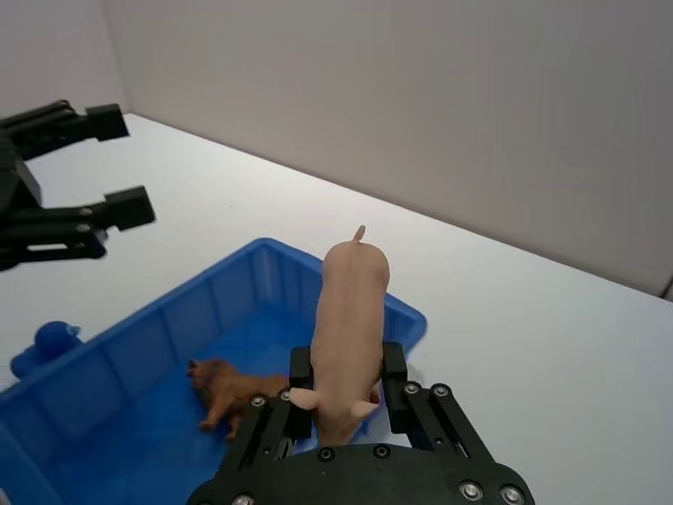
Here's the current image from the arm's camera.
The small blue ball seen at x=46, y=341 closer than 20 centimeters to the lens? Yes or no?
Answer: no
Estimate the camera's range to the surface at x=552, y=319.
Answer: approximately 41 centimeters
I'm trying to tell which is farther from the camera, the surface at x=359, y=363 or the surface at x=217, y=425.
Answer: the surface at x=217, y=425
